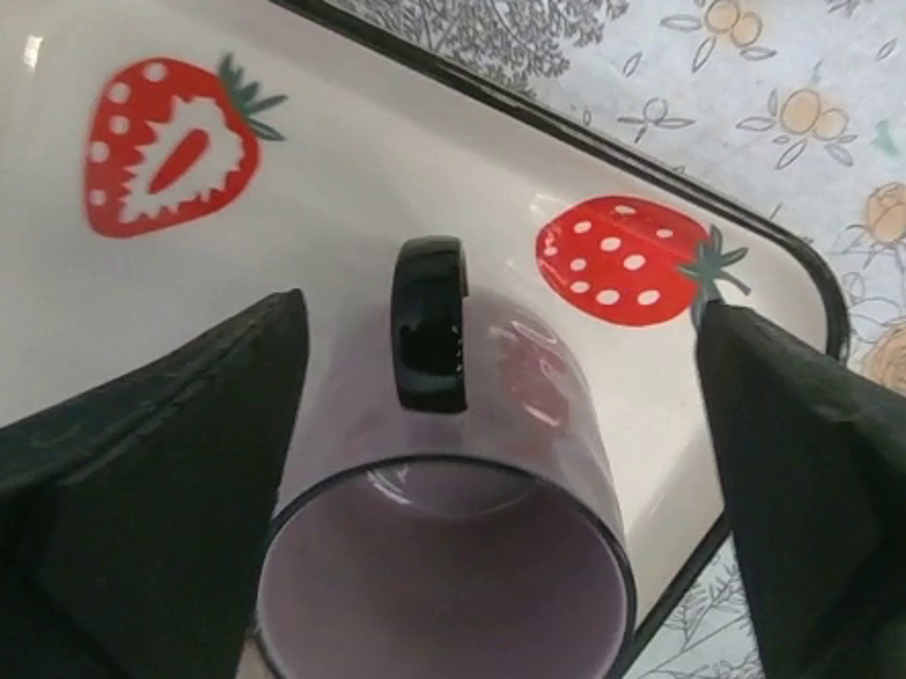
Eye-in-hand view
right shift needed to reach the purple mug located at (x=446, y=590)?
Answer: no
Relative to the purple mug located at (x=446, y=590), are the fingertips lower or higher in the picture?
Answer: higher
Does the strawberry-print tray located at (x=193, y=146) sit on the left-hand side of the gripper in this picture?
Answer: yes
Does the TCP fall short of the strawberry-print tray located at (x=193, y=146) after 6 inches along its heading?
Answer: no
